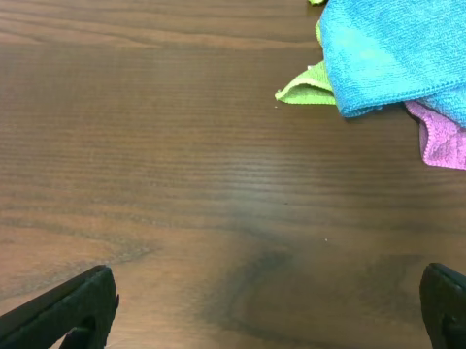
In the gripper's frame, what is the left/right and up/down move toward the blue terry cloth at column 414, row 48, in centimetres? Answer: 10.0 cm to the right / 6.0 cm up.
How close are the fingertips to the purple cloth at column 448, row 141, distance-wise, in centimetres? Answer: 19.0 cm.
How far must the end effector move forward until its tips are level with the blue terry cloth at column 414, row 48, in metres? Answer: 0.154 m.
